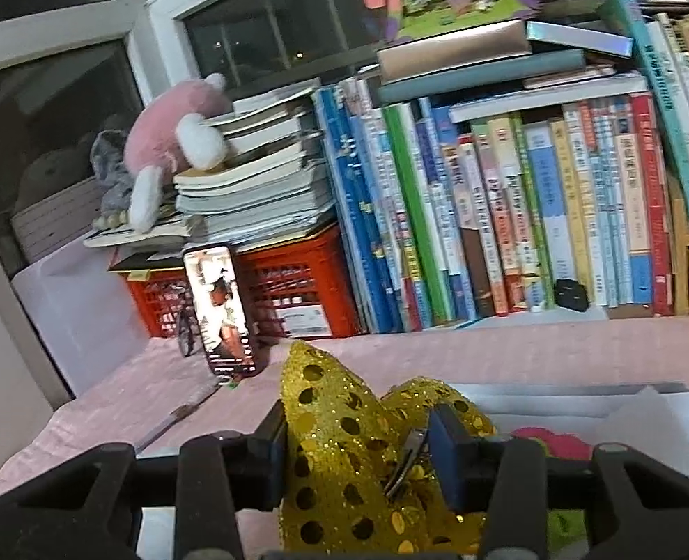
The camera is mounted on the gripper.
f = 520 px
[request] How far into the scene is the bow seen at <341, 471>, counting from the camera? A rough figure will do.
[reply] Approx. 12 centimeters
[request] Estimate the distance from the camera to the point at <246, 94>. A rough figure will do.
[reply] Approx. 89 centimeters
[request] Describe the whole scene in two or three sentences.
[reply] A black gripper holds a shiny gold bow with sequin-like dots over a table with a pink cover. Behind it, a lit phone stands against a red basket topped with stacked books and a pink plush toy. To the right is a long row of upright books with more lying on top, and dark windows are in the background.
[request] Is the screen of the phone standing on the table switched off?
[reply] No, it's lit up.
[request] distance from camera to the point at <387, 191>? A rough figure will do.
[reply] Approx. 55 centimeters
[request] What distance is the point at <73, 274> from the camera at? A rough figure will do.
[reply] Approx. 69 centimeters
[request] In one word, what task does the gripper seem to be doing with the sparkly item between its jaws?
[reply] Grasping
